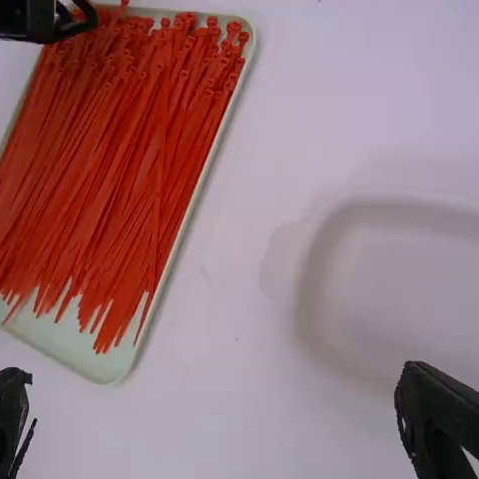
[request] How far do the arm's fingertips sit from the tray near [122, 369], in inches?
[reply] 11.2 in in a straight line.
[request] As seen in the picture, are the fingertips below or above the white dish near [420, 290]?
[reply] In the picture, the fingertips are below the white dish near [420, 290].
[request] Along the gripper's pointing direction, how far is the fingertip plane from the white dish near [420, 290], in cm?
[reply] Estimated 17.4 cm.
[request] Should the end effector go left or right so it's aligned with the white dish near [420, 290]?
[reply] Hmm, right.
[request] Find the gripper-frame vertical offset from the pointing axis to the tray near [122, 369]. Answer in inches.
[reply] In the end effector's frame, the vertical correction needed to align with the tray near [122, 369] is 7.3 in down.
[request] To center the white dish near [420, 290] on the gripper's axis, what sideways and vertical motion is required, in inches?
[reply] The gripper should go 6.0 in right and 3.3 in down.
